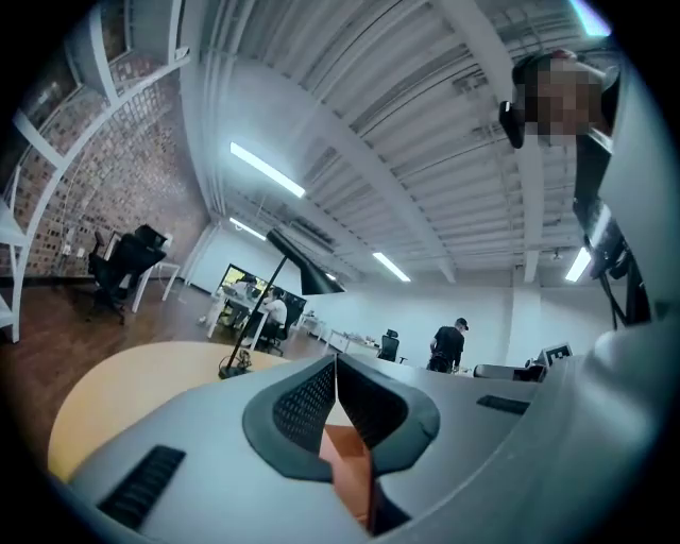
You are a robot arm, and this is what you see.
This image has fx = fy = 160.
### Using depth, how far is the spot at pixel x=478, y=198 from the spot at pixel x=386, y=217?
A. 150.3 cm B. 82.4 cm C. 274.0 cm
A

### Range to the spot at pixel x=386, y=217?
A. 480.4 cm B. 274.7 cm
B

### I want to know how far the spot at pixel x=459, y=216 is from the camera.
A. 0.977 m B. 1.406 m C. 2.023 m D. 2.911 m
C

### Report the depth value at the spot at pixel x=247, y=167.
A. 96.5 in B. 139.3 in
A

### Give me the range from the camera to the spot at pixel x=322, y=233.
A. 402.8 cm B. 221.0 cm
A

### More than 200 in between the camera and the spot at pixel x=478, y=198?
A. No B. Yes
A

